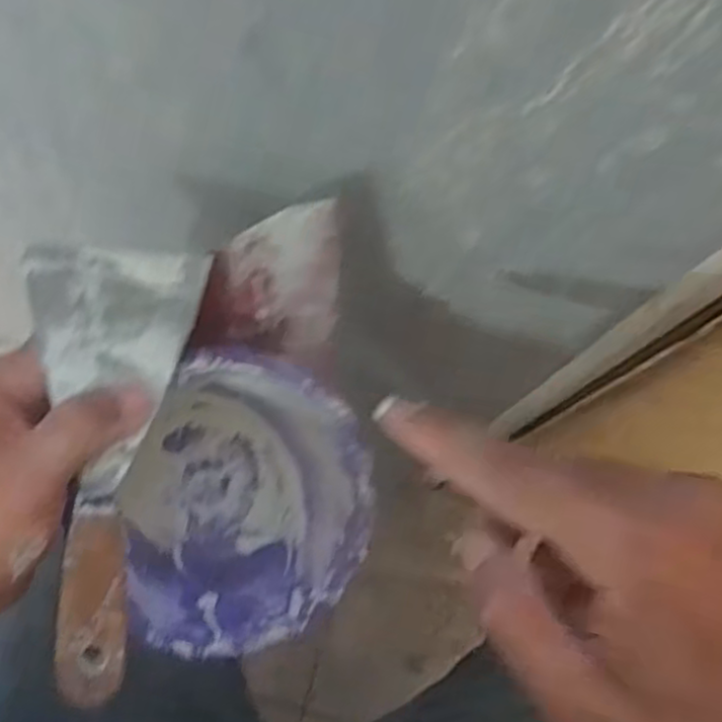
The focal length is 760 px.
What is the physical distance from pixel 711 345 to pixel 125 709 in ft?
1.21

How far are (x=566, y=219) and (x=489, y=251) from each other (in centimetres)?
4.4

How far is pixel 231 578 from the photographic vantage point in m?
0.36

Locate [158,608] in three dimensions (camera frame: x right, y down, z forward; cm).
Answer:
(-8.9, 10.8, 31.3)

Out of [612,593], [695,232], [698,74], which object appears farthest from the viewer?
[695,232]

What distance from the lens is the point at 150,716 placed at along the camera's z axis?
1.321ft

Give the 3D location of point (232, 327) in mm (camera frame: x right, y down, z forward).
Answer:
(-58, -13, 332)

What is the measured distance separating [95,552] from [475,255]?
0.719 ft

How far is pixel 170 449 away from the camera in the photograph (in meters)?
0.35

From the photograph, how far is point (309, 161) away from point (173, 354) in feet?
0.34

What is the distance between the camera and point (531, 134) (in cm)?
29.3

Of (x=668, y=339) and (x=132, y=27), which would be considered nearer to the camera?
(x=132, y=27)

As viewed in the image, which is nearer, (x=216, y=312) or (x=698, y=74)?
(x=698, y=74)

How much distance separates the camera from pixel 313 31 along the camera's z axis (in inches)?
10.73

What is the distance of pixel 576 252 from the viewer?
0.35m

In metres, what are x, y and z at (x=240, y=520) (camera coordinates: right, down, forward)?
(-0.061, 0.080, 0.365)

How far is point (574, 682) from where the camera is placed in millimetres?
220

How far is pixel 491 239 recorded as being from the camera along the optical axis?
0.36 m

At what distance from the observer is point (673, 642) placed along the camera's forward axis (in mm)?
211

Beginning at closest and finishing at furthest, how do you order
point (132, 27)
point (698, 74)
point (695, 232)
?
point (698, 74), point (132, 27), point (695, 232)

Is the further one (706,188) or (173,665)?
(173,665)

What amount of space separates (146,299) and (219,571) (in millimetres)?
143

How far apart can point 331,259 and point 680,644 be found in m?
0.19
